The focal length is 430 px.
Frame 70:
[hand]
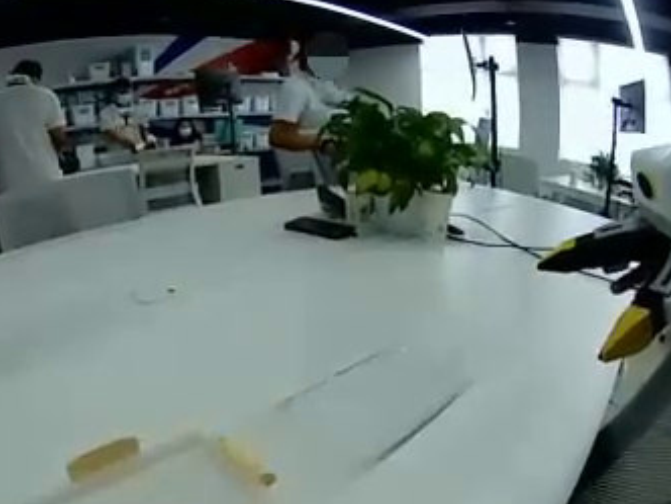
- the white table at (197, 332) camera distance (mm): 497
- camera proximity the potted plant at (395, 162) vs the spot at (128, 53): potted plant at (395, 162)
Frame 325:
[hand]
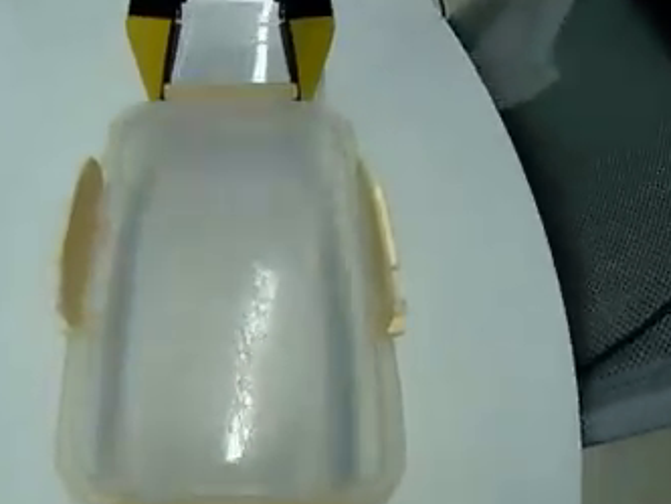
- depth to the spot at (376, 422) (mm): 156
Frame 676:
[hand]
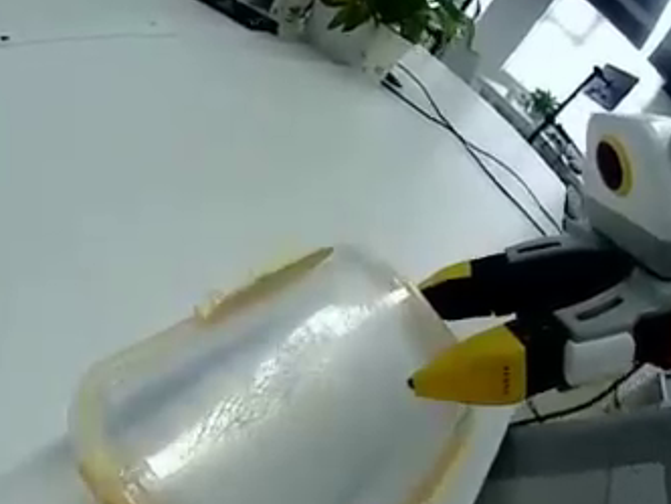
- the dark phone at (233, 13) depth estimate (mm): 647
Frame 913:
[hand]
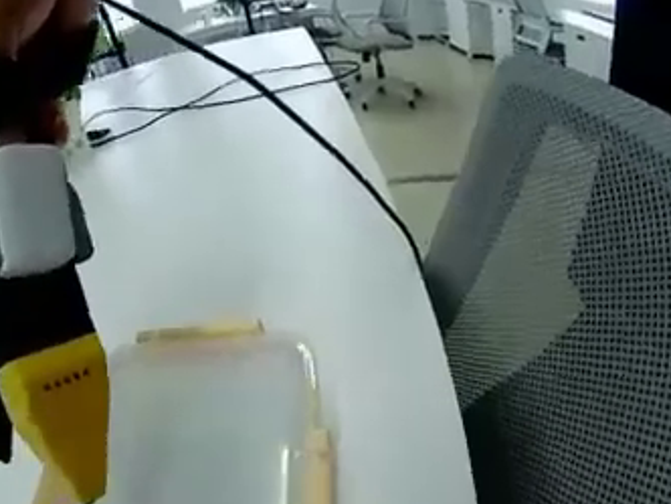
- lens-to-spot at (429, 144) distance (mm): 2601
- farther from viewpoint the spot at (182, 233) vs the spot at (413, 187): spot at (413, 187)
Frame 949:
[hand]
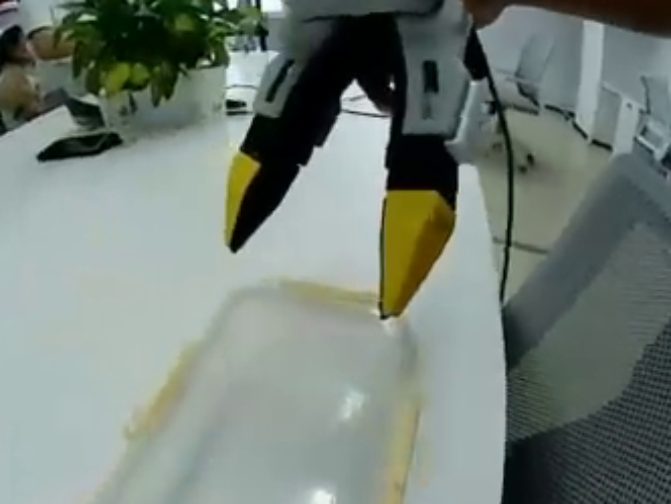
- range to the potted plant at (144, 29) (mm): 632
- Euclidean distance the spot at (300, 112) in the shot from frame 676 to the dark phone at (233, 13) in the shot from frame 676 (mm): 326
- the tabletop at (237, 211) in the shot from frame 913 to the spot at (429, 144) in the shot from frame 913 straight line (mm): 2383
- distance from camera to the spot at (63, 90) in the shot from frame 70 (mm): 4689
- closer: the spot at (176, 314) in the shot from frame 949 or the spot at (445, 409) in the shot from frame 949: spot at (445, 409) in the shot from frame 949
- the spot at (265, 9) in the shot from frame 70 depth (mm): 5787
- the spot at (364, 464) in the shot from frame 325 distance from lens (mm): 145
